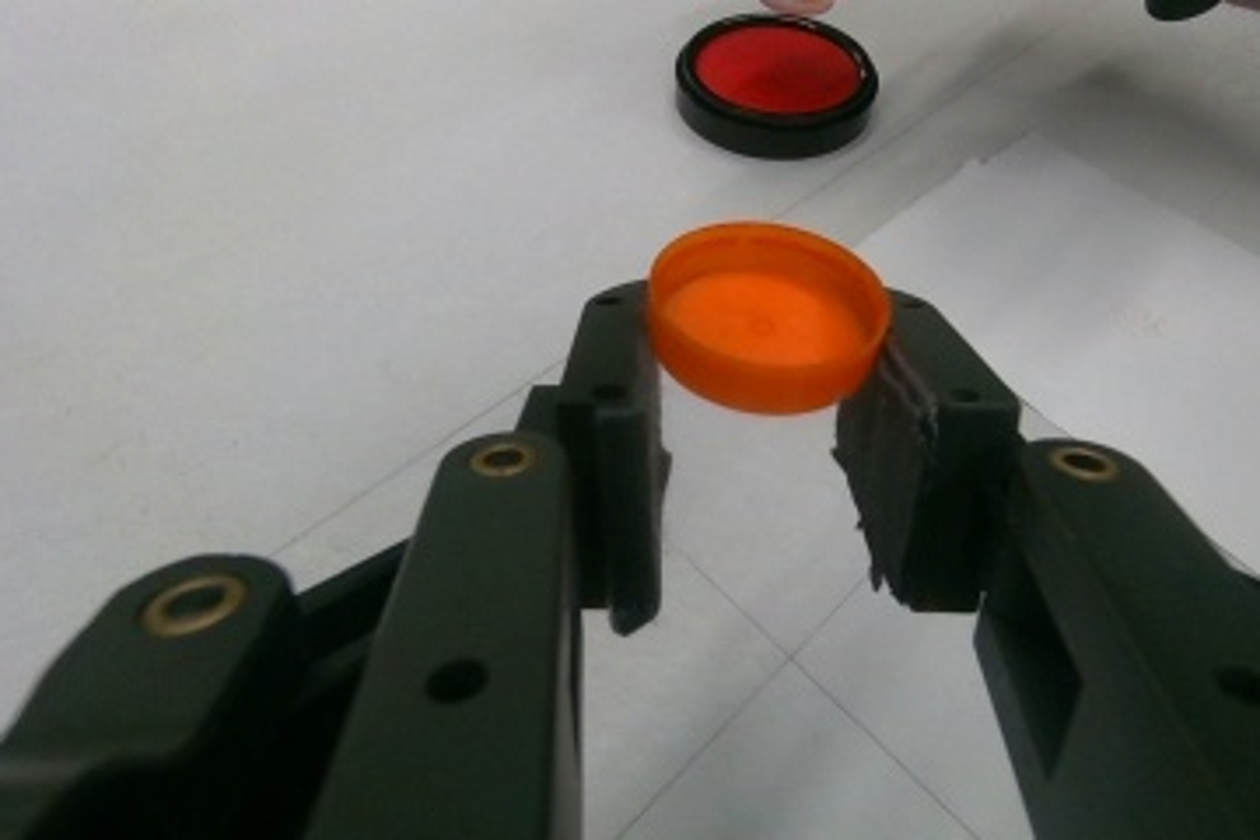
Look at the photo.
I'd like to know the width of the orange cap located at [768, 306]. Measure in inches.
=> 1.3 in
